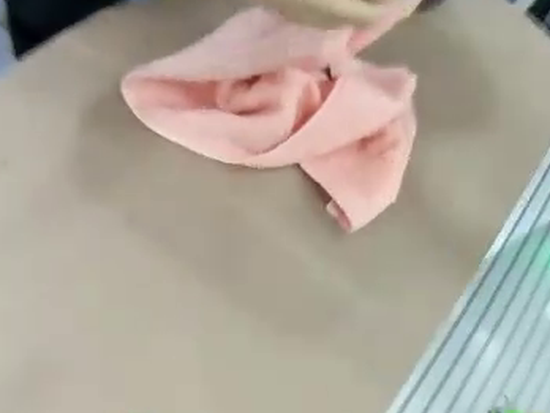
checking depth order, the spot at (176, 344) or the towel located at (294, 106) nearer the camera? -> The spot at (176, 344).
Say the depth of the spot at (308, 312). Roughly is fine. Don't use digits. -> Six hundred thirteen millimetres.
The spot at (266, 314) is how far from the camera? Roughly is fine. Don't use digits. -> Five hundred ninety-eight millimetres.
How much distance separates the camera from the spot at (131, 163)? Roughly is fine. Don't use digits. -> Six hundred thirty-five millimetres.
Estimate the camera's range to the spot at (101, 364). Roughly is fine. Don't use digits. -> Five hundred twenty-six millimetres.
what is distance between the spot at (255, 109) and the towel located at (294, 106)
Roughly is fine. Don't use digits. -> Forty-eight millimetres.
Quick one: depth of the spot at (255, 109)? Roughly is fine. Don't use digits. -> Six hundred seventy-five millimetres.
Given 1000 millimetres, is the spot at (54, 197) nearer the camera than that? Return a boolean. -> True
